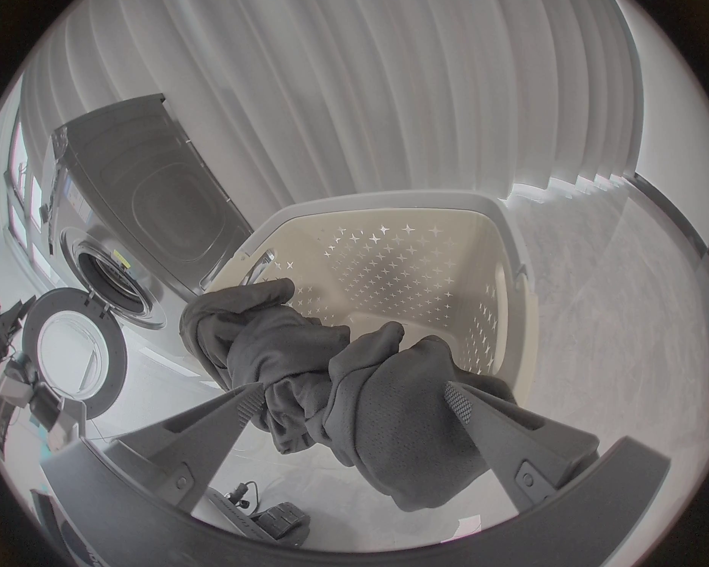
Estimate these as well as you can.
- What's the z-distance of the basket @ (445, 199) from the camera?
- 8.6in
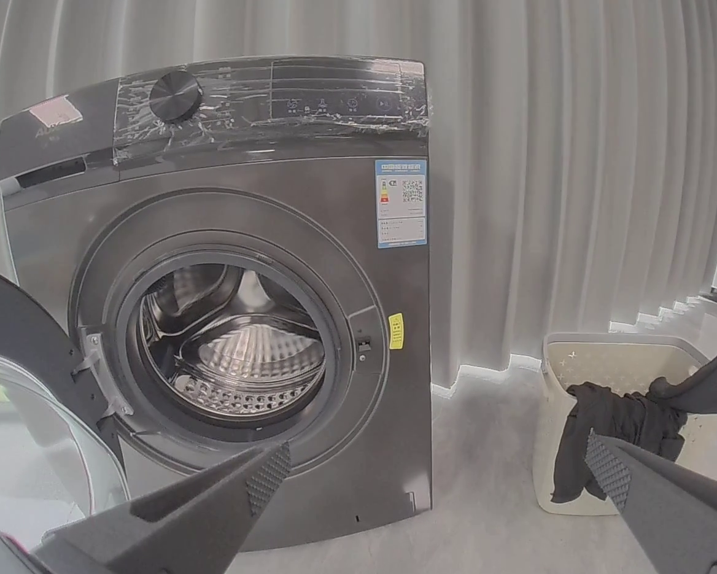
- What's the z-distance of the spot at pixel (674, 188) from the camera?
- 37.7in
